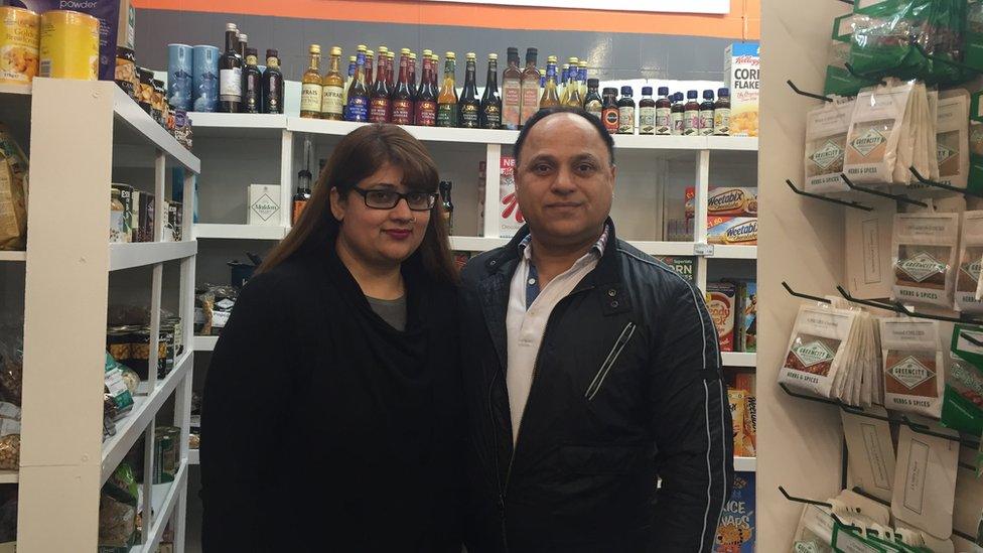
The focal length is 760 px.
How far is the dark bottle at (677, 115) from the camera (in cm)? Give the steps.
Endpoints: (677, 91), (677, 134)
True size: about 21.8 cm
Size in the image = 134 - 91 = 43 px
Distance = focal length * true size / size in the image = 760 * 21.8 / 43 = 385.3 cm
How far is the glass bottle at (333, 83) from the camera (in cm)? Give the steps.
Endpoints: (336, 46), (330, 119)
True size: about 34.4 cm
Size in the image = sqrt((336 - 330)^2 + (119 - 46)^2) = 73 px
Distance = focal length * true size / size in the image = 760 * 34.4 / 73 = 358.1 cm
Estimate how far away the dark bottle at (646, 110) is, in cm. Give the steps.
Endpoints: (647, 86), (646, 134)
True size: about 24.0 cm
Size in the image = sqrt((647 - 646)^2 + (134 - 86)^2) = 48 px
Distance = focal length * true size / size in the image = 760 * 24.0 / 48 = 380.0 cm
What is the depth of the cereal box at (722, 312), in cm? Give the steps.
Endpoints: (721, 282), (721, 351)
True size: about 34.3 cm
Size in the image = 351 - 282 = 69 px
Distance = focal length * true size / size in the image = 760 * 34.3 / 69 = 377.8 cm
